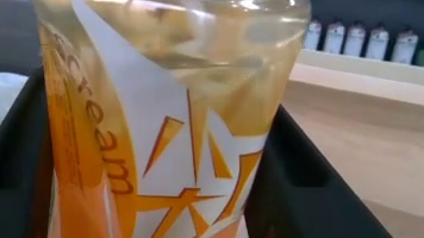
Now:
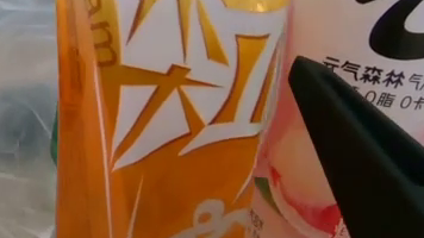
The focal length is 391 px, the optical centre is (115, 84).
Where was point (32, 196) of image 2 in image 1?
out of view
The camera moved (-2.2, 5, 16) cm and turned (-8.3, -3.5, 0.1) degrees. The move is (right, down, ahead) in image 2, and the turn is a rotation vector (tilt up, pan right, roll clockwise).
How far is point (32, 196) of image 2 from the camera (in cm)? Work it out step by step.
In image 1: out of view, so can't triangulate
Estimated depth ≈ 20.1 cm
